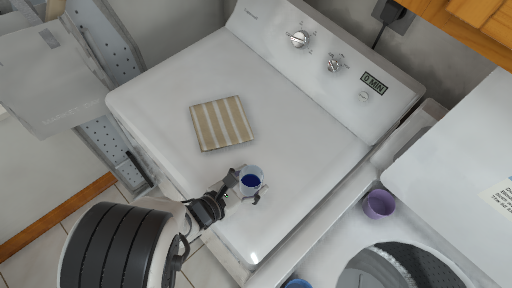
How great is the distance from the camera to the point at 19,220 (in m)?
1.409

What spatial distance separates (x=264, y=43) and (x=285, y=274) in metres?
0.708

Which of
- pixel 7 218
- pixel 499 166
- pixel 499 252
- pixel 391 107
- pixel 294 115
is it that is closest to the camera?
pixel 499 166

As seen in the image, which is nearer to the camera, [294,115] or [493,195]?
[493,195]

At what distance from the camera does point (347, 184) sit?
0.804 metres

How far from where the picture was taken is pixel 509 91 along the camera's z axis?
1.612 feet

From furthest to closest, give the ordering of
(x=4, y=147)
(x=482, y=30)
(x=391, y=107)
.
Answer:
(x=4, y=147) > (x=391, y=107) > (x=482, y=30)

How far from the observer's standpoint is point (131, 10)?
3.539 feet

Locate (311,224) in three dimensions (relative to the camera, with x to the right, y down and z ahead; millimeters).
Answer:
(138, 200, 744)

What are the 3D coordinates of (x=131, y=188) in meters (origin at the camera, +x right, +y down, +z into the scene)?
(-0.677, 0.242, 1.628)

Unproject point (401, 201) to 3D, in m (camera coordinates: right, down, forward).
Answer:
(0.392, 0.155, 0.805)

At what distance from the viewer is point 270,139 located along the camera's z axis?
2.824 ft

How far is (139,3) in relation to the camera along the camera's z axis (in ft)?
3.550

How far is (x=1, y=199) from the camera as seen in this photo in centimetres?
124.8

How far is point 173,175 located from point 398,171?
573 millimetres

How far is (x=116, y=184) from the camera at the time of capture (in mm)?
1717

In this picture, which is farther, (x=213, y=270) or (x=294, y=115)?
(x=213, y=270)

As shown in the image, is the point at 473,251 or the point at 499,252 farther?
the point at 473,251

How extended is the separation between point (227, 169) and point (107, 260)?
0.553m

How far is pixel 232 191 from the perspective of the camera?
26.76 inches

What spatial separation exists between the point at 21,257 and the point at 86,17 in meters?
1.304

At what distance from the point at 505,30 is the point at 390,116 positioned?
1.488ft

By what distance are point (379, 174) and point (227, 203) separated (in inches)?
17.07
